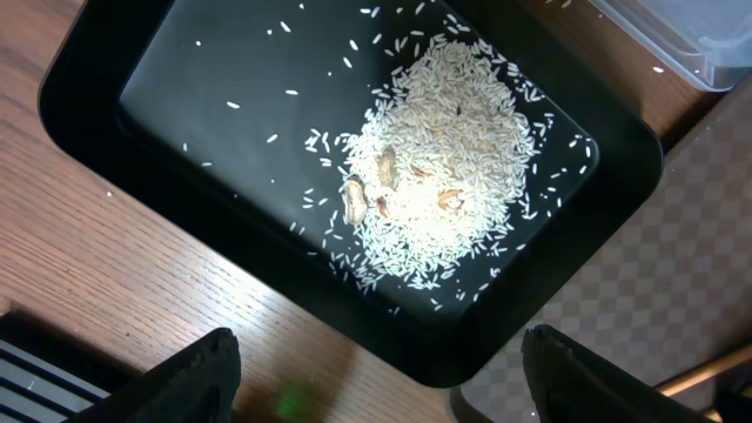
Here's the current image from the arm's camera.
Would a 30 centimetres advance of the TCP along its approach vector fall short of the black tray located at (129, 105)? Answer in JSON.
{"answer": false}
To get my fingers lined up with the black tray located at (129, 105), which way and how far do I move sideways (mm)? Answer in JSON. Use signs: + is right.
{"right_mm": -141}
